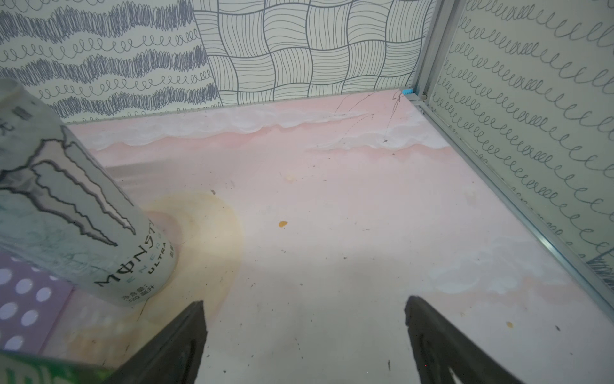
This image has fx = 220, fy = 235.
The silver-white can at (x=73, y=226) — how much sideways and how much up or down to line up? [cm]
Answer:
Left: 12.3 cm, then up: 2.0 cm
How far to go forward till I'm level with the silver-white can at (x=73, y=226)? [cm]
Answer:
3.0 cm
